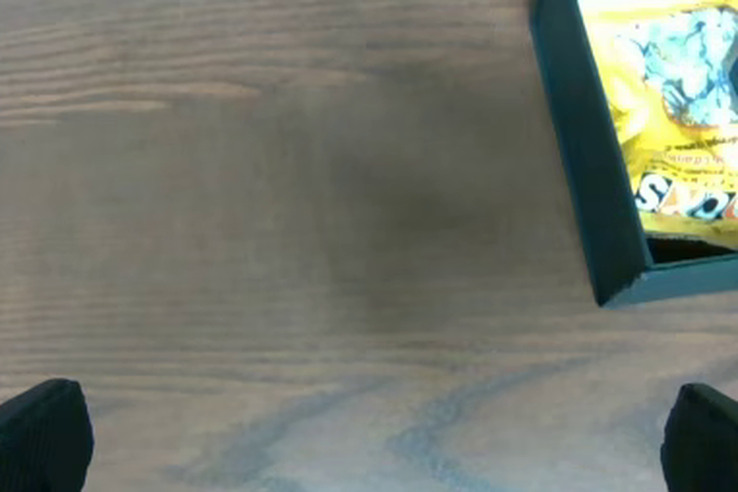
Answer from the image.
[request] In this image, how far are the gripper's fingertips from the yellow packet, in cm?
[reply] Around 27.3 centimetres.
